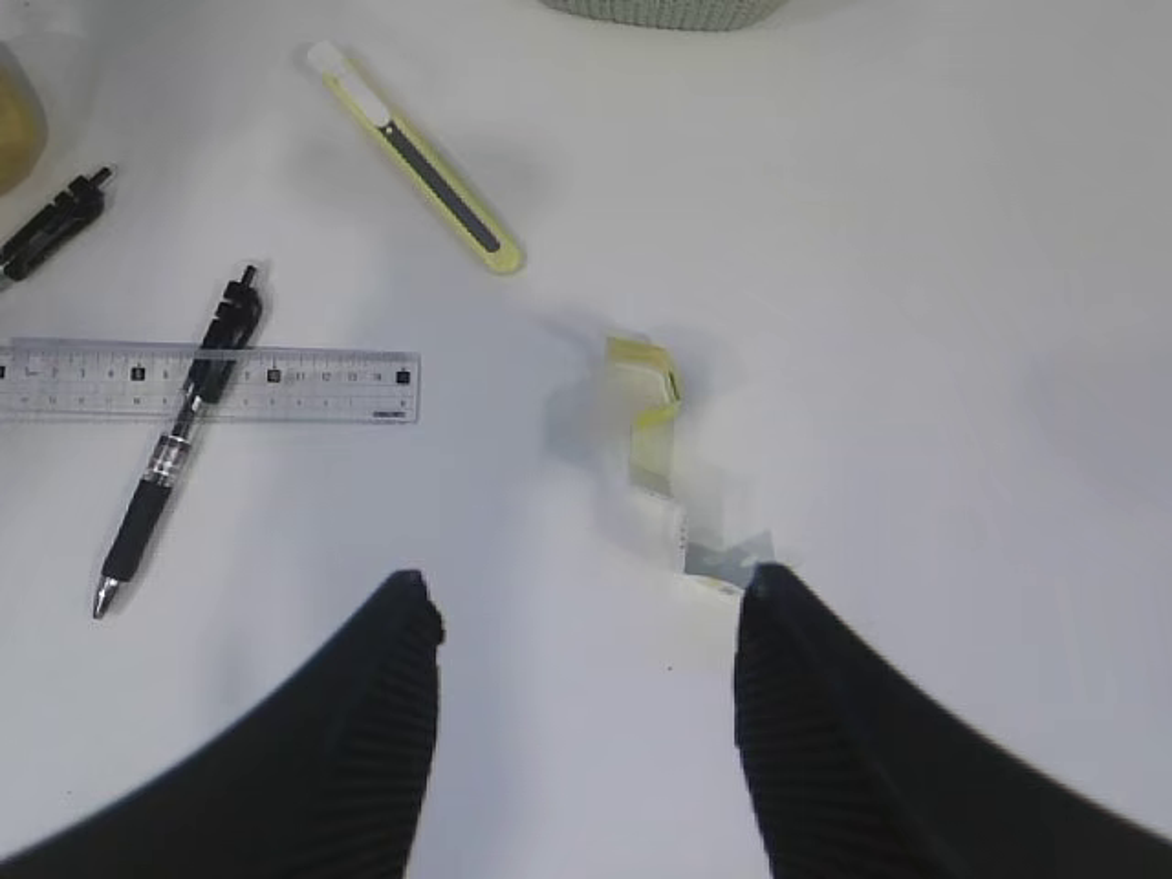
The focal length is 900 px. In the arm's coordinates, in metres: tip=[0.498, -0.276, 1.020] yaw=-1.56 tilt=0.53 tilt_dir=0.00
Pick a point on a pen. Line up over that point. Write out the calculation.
Pen: pixel (238, 315)
Going straight down, the gripper lands at: (569, 533)
Gap right in the picture ≈ -0.131 m
Gap up in the picture ≈ 0.088 m
Picture right, in the arm's axes = (cos(yaw), sin(yaw)) = (cos(-1.56), sin(-1.56)) = (0.011, -1.000)
Picture up, in the arm's axes = (-sin(yaw), cos(yaw)) = (1.000, 0.011)
Move = gap right · picture right + gap up · picture up = -0.131 · (0.011, -1.000) + 0.088 · (1.000, 0.011) = (0.087, 0.132) m
Target = tip + move = (0.498, -0.276) + (0.087, 0.132) = (0.585, -0.144) m
Distance to move = √(0.087² + 0.132²) = 0.158 m
Lined up already (within 0.02 m)? 0.158 ≥ 0.02, so no
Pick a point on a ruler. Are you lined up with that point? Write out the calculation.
Ruler: pixel (50, 376)
Going straight down, the gripper lands at: (569, 533)
Gap right in the picture ≈ -0.197 m
Gap up in the picture ≈ 0.063 m
Picture right, in the arm's axes = (cos(yaw), sin(yaw)) = (cos(-1.56), sin(-1.56)) = (0.011, -1.000)
Picture up, in the arm's axes = (-sin(yaw), cos(yaw)) = (1.000, 0.011)
Move = gap right · picture right + gap up · picture up = -0.197 · (0.011, -1.000) + 0.063 · (1.000, 0.011) = (0.061, 0.198) m
Target = tip + move = (0.498, -0.276) + (0.061, 0.198) = (0.559, -0.078) m
Distance to move = √(0.061² + 0.198²) = 0.207 m
Lined up (within 0.02 m)? 0.207 ≥ 0.02, so no
